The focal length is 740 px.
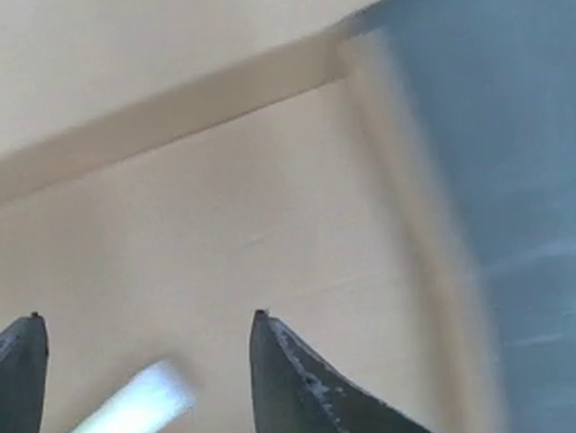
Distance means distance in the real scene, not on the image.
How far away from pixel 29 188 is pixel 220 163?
0.088m

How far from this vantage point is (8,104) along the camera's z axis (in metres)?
0.243

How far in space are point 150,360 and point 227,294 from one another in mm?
46

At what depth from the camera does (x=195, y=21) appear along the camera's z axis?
22.4cm

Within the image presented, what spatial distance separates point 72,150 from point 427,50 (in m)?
0.147

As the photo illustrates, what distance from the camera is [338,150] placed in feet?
1.010

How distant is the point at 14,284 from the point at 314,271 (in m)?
0.138

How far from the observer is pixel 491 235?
0.984 feet

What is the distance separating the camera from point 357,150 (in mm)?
307

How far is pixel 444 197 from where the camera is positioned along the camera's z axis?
0.992ft

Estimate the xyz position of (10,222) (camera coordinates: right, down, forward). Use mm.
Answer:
(-128, 2, 328)

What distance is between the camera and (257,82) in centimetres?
28.1

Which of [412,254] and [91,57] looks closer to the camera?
[91,57]

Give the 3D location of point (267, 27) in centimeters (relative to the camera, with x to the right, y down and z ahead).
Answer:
(-0.7, -5.7, 22.7)

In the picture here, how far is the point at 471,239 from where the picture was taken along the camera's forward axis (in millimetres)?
301

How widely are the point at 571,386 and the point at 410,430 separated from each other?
224 millimetres

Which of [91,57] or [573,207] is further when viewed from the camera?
[573,207]

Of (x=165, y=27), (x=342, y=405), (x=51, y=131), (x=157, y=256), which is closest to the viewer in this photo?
(x=342, y=405)

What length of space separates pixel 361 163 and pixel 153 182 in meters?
0.088

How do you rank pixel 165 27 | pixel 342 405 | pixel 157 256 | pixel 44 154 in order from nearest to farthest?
pixel 342 405 → pixel 165 27 → pixel 44 154 → pixel 157 256

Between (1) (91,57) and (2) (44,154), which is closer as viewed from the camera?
(1) (91,57)

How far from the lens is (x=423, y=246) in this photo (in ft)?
0.995

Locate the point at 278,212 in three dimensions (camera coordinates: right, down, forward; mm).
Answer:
(-5, -2, 311)
